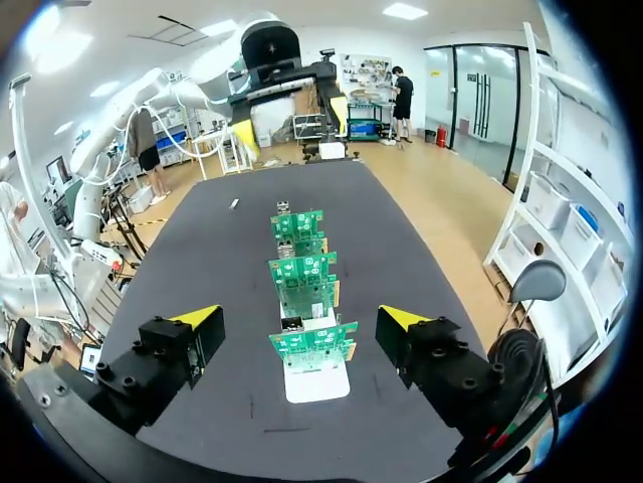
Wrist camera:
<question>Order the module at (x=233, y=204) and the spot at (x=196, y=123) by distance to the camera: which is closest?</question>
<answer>Between the module at (x=233, y=204) and the spot at (x=196, y=123), the one more in the foreground is the module at (x=233, y=204).</answer>
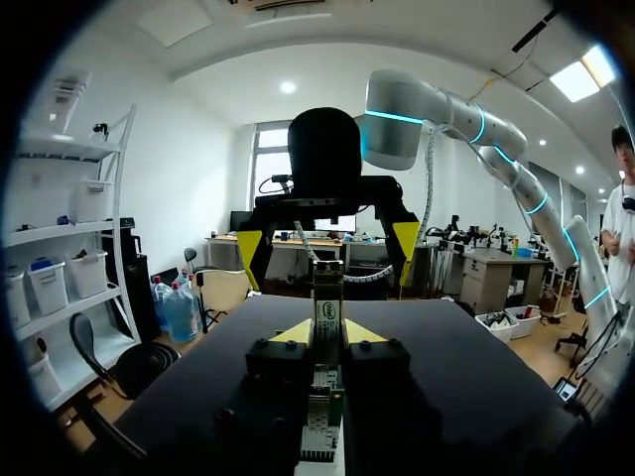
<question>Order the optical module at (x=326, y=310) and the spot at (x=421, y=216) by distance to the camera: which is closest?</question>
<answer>Between the optical module at (x=326, y=310) and the spot at (x=421, y=216), the one more in the foreground is the optical module at (x=326, y=310).</answer>
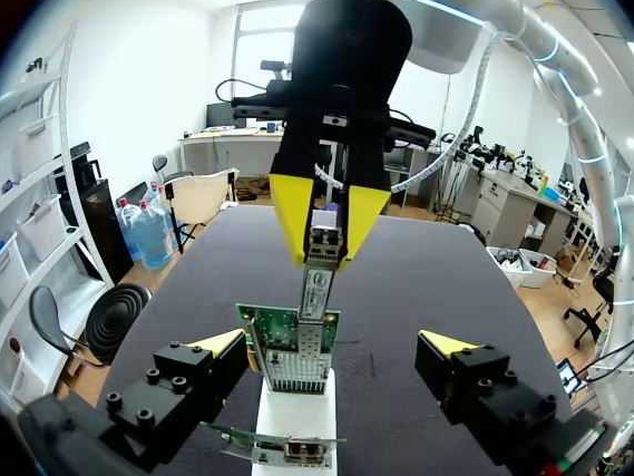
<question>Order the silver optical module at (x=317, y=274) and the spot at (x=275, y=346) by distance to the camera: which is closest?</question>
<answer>Between the silver optical module at (x=317, y=274) and the spot at (x=275, y=346), the one more in the foreground is the silver optical module at (x=317, y=274).</answer>
